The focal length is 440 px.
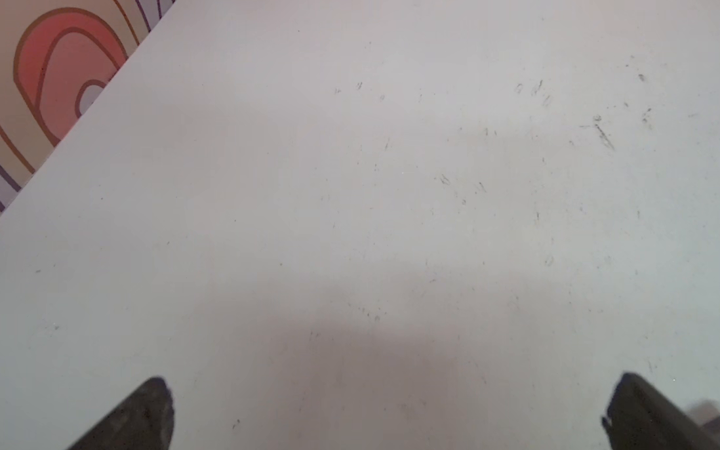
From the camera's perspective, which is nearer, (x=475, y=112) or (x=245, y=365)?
(x=245, y=365)

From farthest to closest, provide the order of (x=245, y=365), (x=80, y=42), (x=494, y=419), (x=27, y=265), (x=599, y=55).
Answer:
1. (x=80, y=42)
2. (x=599, y=55)
3. (x=27, y=265)
4. (x=245, y=365)
5. (x=494, y=419)

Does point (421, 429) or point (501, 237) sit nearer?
point (421, 429)

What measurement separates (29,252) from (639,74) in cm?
33.7

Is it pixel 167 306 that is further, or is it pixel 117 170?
pixel 117 170

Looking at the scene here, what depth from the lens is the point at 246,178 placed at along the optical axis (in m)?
0.237

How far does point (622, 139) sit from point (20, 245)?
310mm

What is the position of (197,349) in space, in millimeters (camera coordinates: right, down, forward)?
(-66, 46, 194)

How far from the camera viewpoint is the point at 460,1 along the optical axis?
0.296 m

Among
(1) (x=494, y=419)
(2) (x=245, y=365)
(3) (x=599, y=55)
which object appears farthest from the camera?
(3) (x=599, y=55)

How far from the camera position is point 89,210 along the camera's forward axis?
0.790 feet

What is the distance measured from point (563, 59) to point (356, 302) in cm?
18.7

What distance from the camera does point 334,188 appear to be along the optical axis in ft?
0.740

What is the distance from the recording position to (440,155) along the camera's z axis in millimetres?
227

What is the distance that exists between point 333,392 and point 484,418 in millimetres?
56

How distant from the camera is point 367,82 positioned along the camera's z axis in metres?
0.265

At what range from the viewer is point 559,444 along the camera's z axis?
0.513 feet

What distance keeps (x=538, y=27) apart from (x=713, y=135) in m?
0.117

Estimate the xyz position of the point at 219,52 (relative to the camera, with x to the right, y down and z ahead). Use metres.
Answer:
(-0.098, -0.113, 0.300)

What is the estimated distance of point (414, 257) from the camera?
7.86 inches

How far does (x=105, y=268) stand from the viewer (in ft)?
0.724

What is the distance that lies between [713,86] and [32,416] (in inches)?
13.87

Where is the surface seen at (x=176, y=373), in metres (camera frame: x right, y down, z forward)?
(-0.072, 0.053, 0.190)
